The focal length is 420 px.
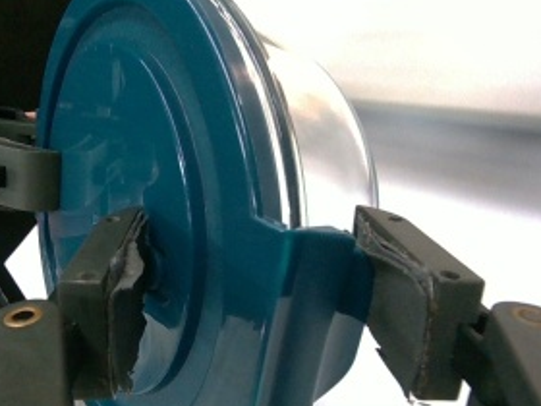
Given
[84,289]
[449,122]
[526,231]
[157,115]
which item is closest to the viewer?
[84,289]

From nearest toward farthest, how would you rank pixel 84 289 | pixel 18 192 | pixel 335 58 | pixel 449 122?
pixel 84 289, pixel 18 192, pixel 449 122, pixel 335 58

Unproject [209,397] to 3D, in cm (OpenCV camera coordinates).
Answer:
(-1.3, 4.3, 9.0)

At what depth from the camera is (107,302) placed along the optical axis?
0.222 feet

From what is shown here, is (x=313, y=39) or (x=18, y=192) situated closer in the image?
(x=18, y=192)

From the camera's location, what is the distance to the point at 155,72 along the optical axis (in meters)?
0.107

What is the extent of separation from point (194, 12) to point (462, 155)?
0.715 ft

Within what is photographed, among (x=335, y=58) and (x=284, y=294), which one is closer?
(x=284, y=294)

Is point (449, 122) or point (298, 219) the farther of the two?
point (449, 122)

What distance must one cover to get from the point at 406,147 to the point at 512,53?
0.256 ft

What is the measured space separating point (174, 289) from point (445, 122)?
233 millimetres

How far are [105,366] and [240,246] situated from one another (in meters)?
0.033

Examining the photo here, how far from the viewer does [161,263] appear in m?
0.107

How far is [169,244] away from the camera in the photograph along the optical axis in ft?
0.335

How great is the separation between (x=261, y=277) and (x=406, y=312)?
0.090 ft

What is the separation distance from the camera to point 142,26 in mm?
116

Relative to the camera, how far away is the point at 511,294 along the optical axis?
0.697 feet

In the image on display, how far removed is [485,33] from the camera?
29.0cm

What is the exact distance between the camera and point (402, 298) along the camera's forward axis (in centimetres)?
8.2

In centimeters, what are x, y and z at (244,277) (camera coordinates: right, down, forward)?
(-0.5, 1.4, 8.1)

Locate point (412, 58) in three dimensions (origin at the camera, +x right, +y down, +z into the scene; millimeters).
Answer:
(97, -100, 310)

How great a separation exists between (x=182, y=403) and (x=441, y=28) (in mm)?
303

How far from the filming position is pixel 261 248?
3.06 inches
